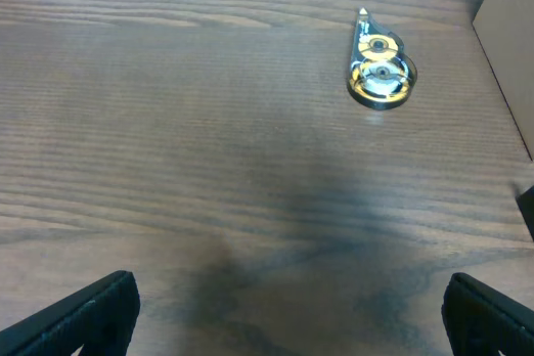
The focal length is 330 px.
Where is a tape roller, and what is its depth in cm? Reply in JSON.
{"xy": [382, 79], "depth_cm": 22.7}
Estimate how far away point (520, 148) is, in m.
0.213
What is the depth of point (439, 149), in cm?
21.3
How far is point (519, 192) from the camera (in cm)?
19.7
